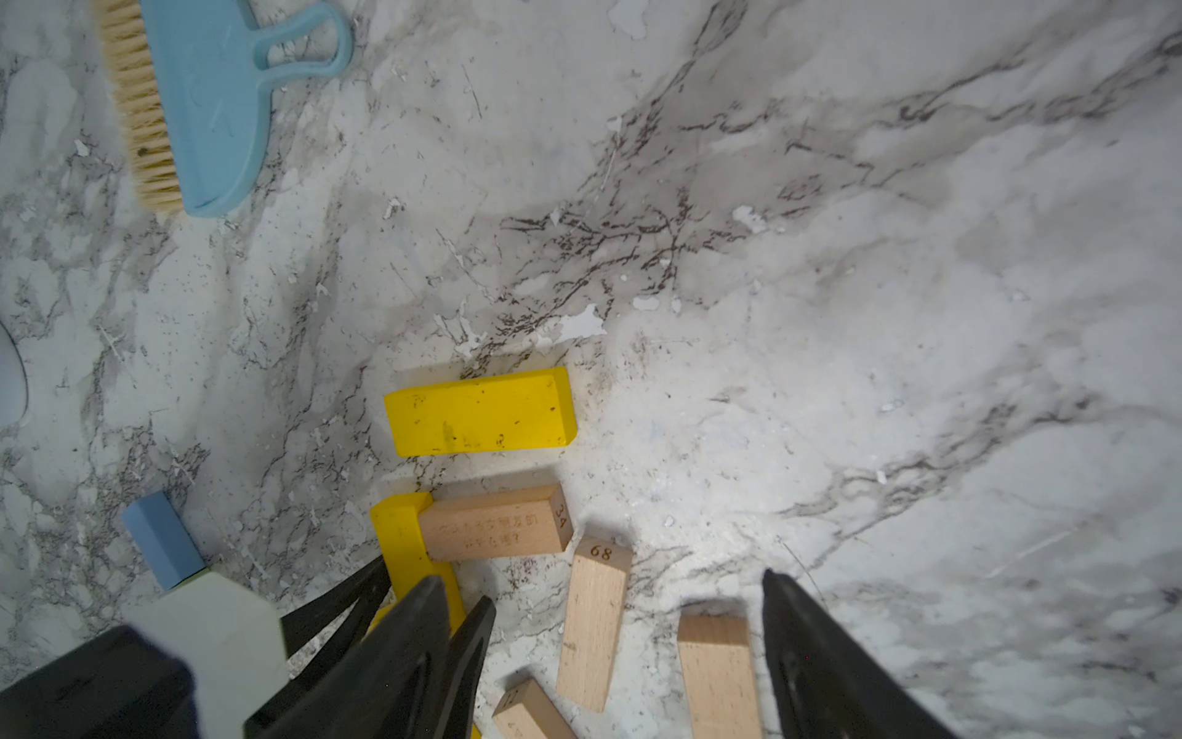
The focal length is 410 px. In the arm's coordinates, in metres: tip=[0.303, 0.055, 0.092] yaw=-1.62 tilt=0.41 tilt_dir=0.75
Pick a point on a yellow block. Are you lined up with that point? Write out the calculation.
Yellow block: at (511, 411)
Where the gripper would land: (657, 456)
Error right in the picture ≈ -0.061 m
Error up in the picture ≈ 0.017 m
Picture right, in the arm's axes = (cos(yaw), sin(yaw)) = (cos(-1.62), sin(-1.62)) = (-0.049, -0.999)
Picture up, in the arm's axes = (-sin(yaw), cos(yaw)) = (0.999, -0.049)
Move = error right · picture right + error up · picture up = -0.061 · (-0.049, -0.999) + 0.017 · (0.999, -0.049) = (0.020, 0.060) m
Target = tip + move = (0.303, 0.055) + (0.020, 0.060) = (0.323, 0.115) m
Distance to move = √(0.020² + 0.060²) = 0.063 m
Lined up (within 0.02 m)? 0.063 ≥ 0.02, so no
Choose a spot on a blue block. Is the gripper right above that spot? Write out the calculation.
Blue block: at (154, 524)
Where the gripper would land: (657, 456)
Error right in the picture ≈ -0.339 m
Error up in the picture ≈ -0.085 m
Picture right, in the arm's axes = (cos(yaw), sin(yaw)) = (cos(-1.62), sin(-1.62)) = (-0.049, -0.999)
Picture up, in the arm's axes = (-sin(yaw), cos(yaw)) = (0.999, -0.049)
Move = error right · picture right + error up · picture up = -0.339 · (-0.049, -0.999) + (-0.085) · (0.999, -0.049) = (-0.068, 0.343) m
Target = tip + move = (0.303, 0.055) + (-0.068, 0.343) = (0.235, 0.398) m
Distance to move = √((-0.068)² + 0.343²) = 0.350 m
Lined up (within 0.02 m)? 0.350 ≥ 0.02, so no
